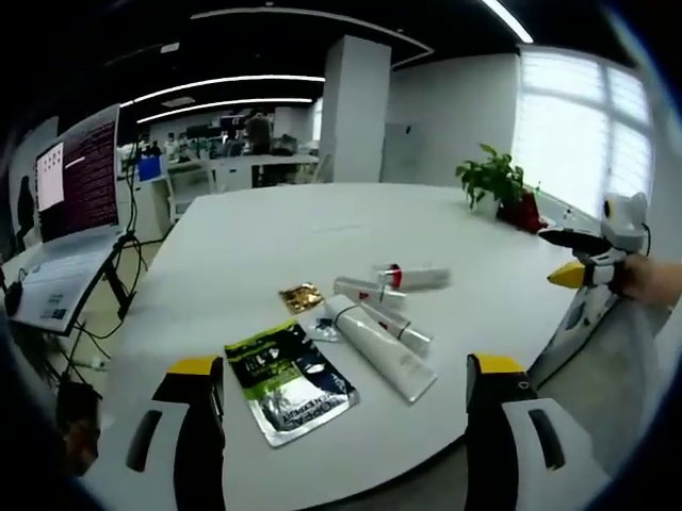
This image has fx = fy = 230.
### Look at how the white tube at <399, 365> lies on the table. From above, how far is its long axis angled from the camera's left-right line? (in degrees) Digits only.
48

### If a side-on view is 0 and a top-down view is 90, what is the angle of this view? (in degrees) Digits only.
29

